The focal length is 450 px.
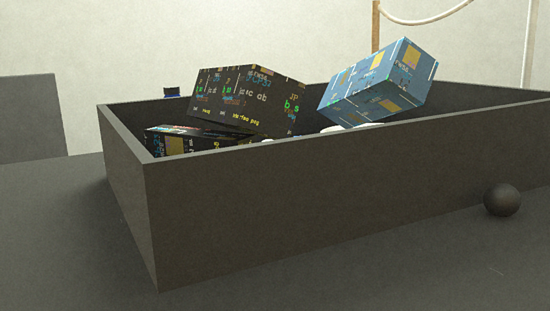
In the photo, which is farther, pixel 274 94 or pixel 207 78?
pixel 207 78

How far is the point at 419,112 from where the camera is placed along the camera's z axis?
889 millimetres

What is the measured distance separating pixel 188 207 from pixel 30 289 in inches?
6.68

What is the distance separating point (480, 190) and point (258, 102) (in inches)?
11.83

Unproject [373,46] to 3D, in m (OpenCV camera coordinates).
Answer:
(0.229, -0.252, 1.038)

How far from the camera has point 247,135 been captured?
59.9 cm

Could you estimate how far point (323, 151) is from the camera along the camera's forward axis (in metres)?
0.441

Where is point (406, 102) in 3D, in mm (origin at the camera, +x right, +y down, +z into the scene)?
(190, -77, 644)

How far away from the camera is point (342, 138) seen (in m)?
0.448

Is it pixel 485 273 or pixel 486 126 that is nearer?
pixel 485 273

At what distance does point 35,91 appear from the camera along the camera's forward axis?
2.017 metres

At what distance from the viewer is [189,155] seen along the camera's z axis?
0.387 m

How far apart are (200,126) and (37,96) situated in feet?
5.164

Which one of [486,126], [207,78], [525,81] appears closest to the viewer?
[486,126]

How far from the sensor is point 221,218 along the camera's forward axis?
1.338ft

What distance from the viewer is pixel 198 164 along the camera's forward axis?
38.6 cm

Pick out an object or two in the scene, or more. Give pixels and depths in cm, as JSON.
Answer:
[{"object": "box", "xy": [379, 85], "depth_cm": 63.4}, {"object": "ball", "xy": [502, 199], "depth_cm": 50.5}]

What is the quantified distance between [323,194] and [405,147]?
11.0 cm
